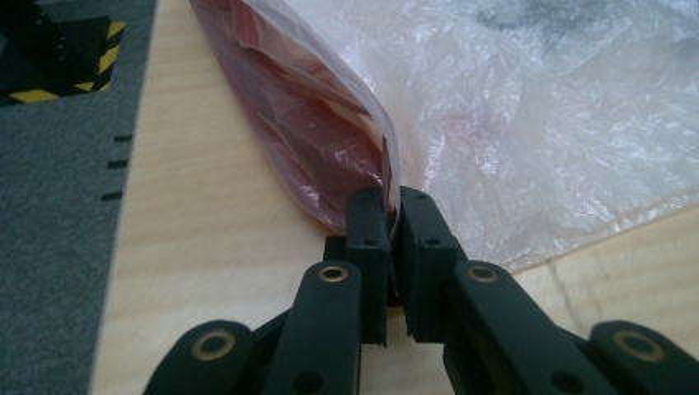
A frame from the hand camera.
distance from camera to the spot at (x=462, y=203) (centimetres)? approx. 13.2 centimetres
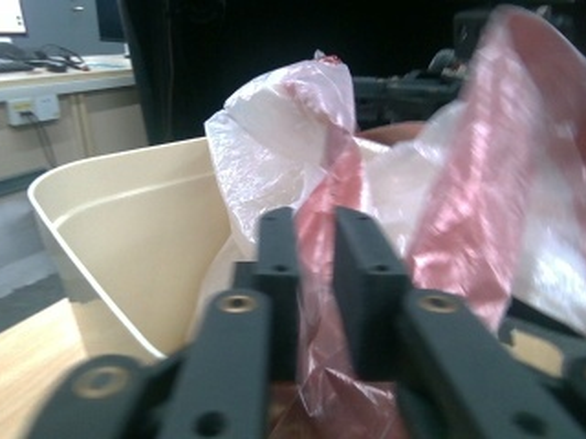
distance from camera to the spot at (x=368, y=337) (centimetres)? approx. 8.0 centimetres
